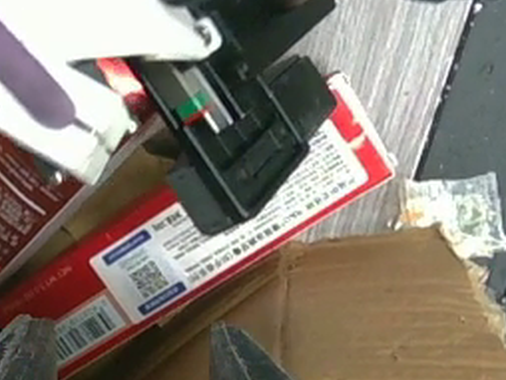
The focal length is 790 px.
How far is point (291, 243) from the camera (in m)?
0.360
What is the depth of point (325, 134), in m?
0.317
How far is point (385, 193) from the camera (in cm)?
37.8
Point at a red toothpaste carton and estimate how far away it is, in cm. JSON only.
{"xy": [148, 263], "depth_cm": 34.2}
